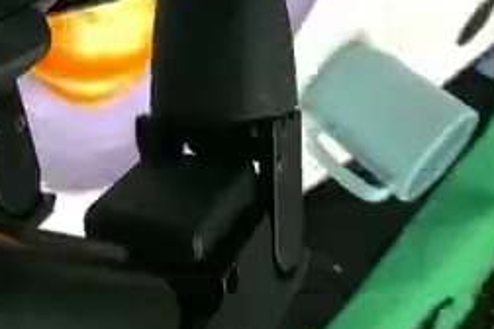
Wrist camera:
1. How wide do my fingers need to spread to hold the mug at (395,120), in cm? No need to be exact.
11 centimeters
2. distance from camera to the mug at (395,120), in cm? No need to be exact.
51 centimeters
